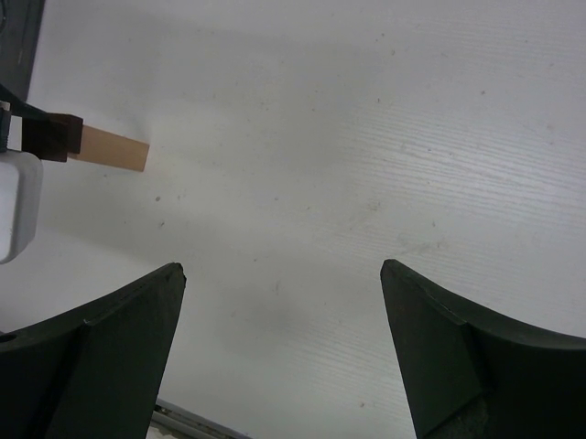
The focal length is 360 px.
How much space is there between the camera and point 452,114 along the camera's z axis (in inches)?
12.24

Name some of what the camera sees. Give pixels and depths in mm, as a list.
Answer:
- dark block (51, 135): 270 mm

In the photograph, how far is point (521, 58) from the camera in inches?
11.73

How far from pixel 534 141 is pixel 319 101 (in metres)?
0.186

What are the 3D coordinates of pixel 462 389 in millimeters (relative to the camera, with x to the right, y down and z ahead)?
(36, 36, 77)

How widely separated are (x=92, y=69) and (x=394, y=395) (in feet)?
1.495

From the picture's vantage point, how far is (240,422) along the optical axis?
36.2 centimetres

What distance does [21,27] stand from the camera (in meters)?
0.412

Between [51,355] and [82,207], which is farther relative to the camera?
[82,207]

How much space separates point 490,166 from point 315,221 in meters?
0.158

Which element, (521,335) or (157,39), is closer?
(521,335)

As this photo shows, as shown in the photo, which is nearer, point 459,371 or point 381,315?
point 459,371

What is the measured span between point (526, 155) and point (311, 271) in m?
0.209

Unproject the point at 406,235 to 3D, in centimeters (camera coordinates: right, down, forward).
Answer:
(9.9, 1.2, 32.2)

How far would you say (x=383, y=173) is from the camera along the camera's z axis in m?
0.325

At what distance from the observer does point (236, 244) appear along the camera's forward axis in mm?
358

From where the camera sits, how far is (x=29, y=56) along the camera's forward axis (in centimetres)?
40.7

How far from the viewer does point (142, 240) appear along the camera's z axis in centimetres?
38.3
